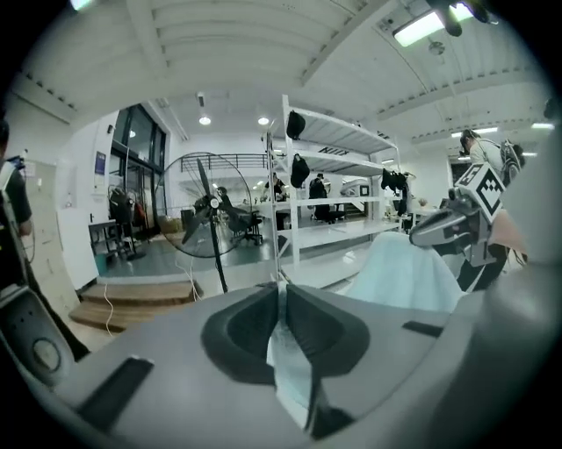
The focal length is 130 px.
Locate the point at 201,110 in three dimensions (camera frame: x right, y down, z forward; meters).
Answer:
(-3.088, -4.319, 3.816)

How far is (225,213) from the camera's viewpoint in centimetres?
103.4

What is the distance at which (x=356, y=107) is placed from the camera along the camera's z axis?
182.8 cm

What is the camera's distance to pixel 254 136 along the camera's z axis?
6.251 metres

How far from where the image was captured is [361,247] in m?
2.063

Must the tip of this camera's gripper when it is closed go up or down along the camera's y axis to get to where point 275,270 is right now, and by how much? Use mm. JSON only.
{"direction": "down", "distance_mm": 611}

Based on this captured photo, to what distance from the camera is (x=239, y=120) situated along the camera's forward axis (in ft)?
16.442

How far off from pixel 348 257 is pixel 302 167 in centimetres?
148.7

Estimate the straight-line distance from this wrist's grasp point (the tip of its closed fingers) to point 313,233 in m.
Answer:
1.411

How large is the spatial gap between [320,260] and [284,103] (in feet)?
6.111

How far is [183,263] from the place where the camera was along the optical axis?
160.7 centimetres

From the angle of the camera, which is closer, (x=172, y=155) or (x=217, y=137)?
(x=172, y=155)

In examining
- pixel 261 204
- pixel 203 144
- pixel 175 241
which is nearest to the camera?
pixel 175 241

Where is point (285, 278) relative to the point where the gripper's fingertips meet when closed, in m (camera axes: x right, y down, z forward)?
(0.054, 0.642, 1.418)

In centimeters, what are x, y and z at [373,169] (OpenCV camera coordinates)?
(125.0, -69.4, 150.6)

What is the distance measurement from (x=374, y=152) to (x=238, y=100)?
189.86 inches

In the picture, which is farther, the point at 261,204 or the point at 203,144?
the point at 203,144

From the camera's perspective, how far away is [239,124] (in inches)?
207.34

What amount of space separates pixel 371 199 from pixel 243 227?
1449 mm

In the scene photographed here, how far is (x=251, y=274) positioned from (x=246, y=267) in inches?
5.02

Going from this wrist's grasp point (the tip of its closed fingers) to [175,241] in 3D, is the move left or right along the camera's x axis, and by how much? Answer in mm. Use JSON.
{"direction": "left", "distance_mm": 694}

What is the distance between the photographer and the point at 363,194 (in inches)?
61.16

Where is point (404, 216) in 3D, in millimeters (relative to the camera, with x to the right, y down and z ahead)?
(2090, -84, 1762)

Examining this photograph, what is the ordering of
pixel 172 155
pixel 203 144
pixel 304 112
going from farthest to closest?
1. pixel 203 144
2. pixel 172 155
3. pixel 304 112

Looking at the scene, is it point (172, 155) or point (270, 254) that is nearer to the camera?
point (270, 254)

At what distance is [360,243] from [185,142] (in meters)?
8.150

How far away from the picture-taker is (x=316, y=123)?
1.163 metres
